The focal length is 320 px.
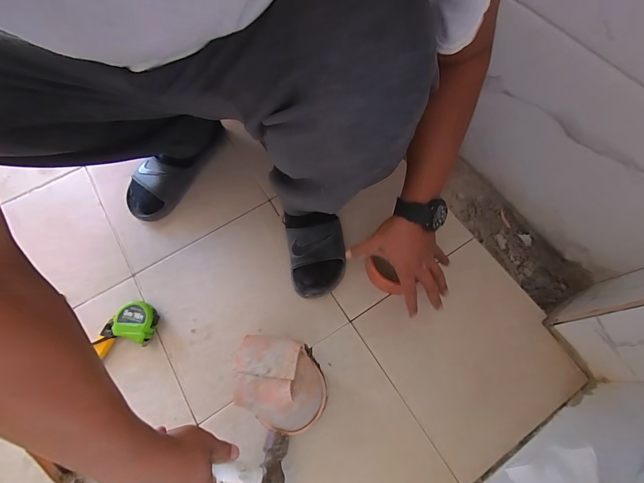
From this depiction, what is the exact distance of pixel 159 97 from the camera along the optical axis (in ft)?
1.305

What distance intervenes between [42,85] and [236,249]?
365mm

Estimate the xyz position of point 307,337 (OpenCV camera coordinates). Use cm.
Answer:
(-2.6, 16.9, 55.2)

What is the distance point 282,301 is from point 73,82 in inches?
16.66

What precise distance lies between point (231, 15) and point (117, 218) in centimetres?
55.9

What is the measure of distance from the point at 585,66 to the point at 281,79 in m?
0.395

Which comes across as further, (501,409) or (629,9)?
(501,409)

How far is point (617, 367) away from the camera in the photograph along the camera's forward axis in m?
0.456

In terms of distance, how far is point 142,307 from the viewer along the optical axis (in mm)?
548

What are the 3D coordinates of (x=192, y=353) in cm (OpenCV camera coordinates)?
(-22.6, 19.5, 54.8)

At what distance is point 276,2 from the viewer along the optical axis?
0.206 metres

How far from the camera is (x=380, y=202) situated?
59.1cm

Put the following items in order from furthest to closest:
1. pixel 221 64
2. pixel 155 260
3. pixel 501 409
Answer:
pixel 155 260
pixel 501 409
pixel 221 64

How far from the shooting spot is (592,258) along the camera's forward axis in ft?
1.759

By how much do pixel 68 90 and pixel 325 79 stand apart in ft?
1.194

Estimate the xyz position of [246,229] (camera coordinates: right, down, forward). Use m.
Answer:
(-0.156, -0.025, 0.648)

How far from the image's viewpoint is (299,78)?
0.698 feet

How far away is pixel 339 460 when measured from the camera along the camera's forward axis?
1.598 ft

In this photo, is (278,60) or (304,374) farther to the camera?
(304,374)

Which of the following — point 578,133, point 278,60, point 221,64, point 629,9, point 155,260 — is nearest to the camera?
point 278,60

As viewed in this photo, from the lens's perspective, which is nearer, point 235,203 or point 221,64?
point 221,64

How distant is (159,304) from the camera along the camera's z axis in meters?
0.576

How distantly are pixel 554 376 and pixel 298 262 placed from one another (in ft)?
1.498
